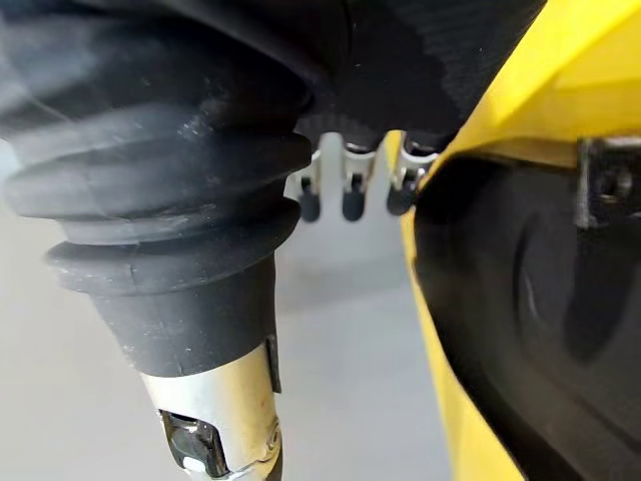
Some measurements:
Question: Judging from the image, how far is point <133, 193> from the black housing seen at <520, 331>?
a) 97 millimeters b) 47 millimeters c) 200 millimeters
Answer: c

Question: Need depth of the black housing seen at <520, 331> from the camera.
a) 173 millimeters b) 101 millimeters c) 296 millimeters
Answer: a

Question: Which object has the greater depth, point <531, 75> or point <270, 306>?
a) point <531, 75> b) point <270, 306>
Answer: a

